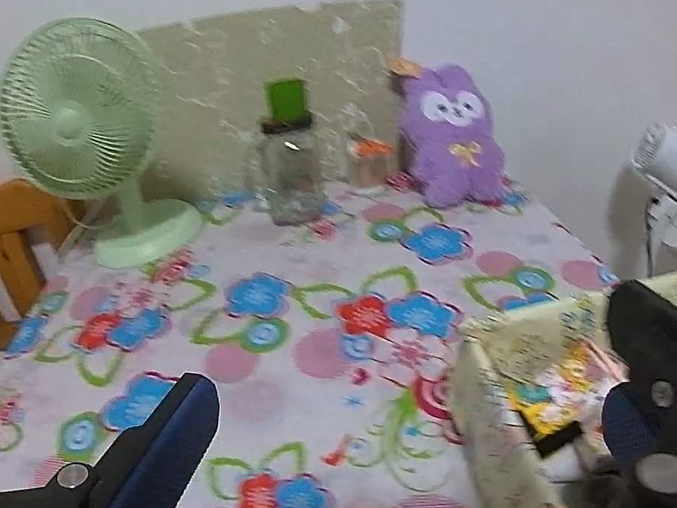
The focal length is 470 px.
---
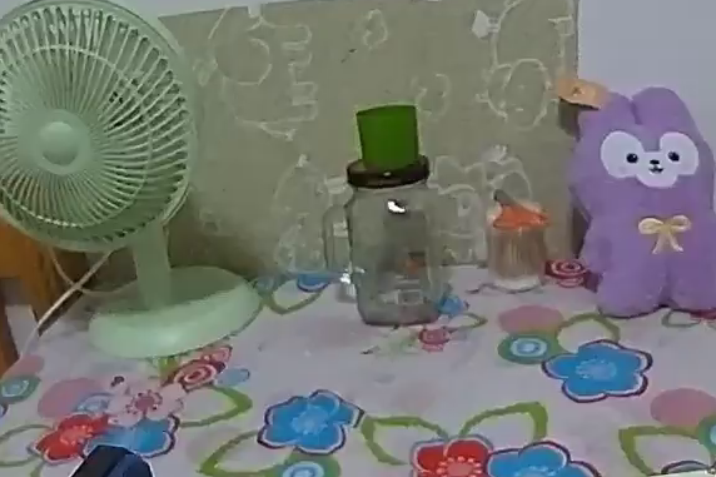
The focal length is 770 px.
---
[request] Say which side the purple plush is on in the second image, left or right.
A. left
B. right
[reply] B
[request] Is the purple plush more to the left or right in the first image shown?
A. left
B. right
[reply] B
